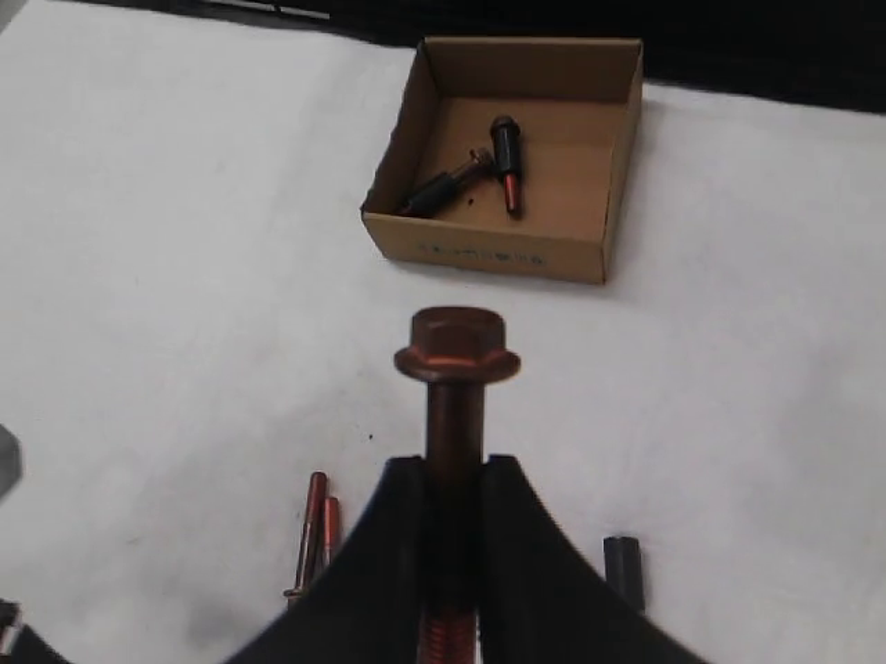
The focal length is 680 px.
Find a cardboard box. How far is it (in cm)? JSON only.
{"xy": [485, 253], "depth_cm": 42.2}
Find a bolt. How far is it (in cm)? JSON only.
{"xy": [456, 346], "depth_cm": 10.0}
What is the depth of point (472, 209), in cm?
45.9
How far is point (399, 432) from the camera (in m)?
0.407
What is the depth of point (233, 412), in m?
0.434
